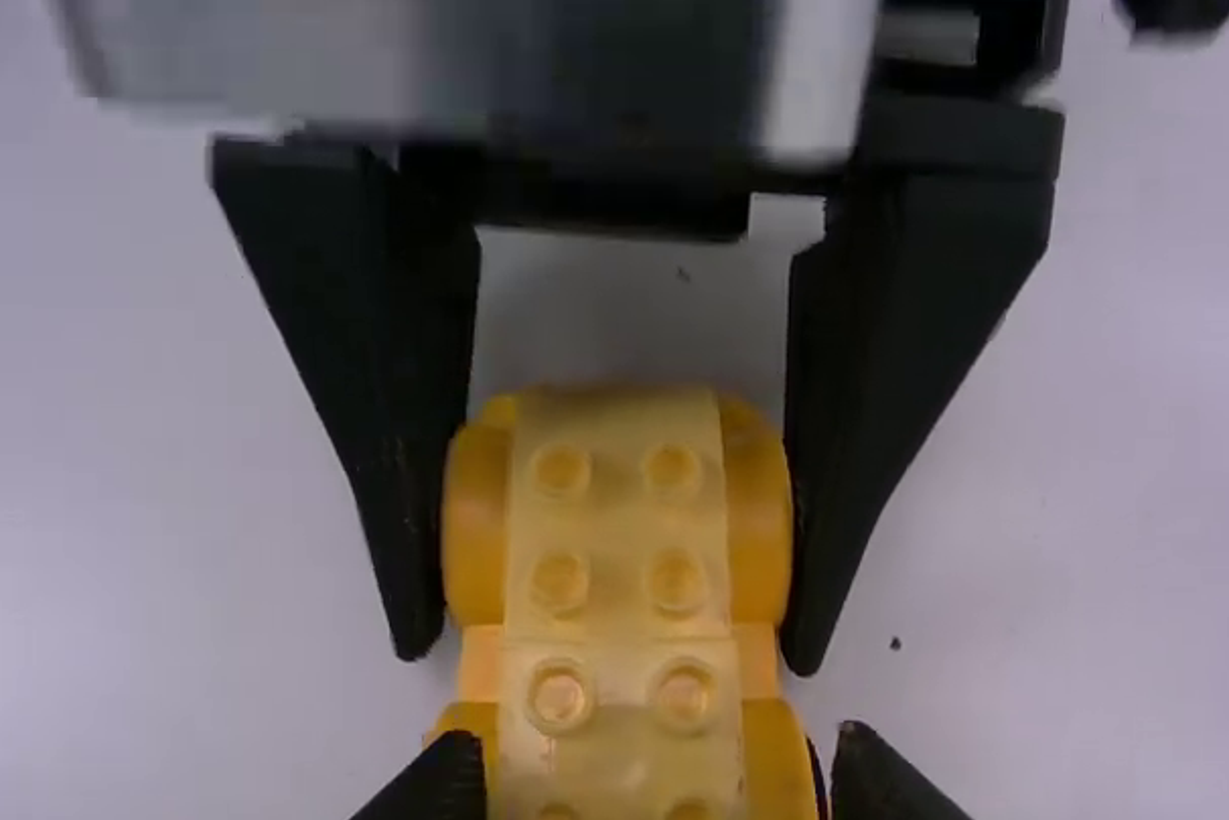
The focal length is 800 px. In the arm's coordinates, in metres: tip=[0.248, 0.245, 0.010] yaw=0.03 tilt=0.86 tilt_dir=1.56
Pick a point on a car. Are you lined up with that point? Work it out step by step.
Car: at (619, 593)
Spot straight below the gripper: (655, 774)
Error right in the image ≈ -0.004 m
Error up in the image ≈ 0.023 m
Image right, in the arm's axes = (cos(yaw), sin(yaw)) = (cos(0.03), sin(0.03)) = (1.000, 0.030)
Image up, in the arm's axes = (-sin(yaw), cos(yaw)) = (-0.030, 1.000)
Move = error right × image right + error up × image up = -0.004 × (1.000, 0.030) + 0.023 × (-0.030, 1.000) = (-0.005, 0.023) m
New position = tip + move = (0.248, 0.245) + (-0.005, 0.023) = (0.243, 0.268) m
Length of the move = √((-0.005)² + 0.023²) = 0.024 m
Lined up (within 0.02 m)? 0.024 ≥ 0.02, so no
